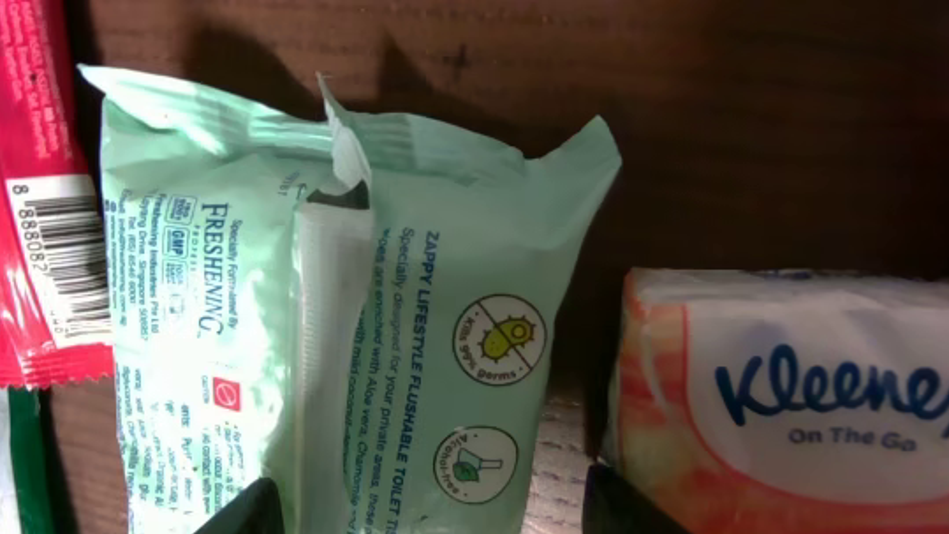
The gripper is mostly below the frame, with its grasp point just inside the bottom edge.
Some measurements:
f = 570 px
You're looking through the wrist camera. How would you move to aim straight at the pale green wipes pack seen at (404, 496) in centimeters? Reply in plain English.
Roughly 0.2 cm to the left and 1.3 cm up.
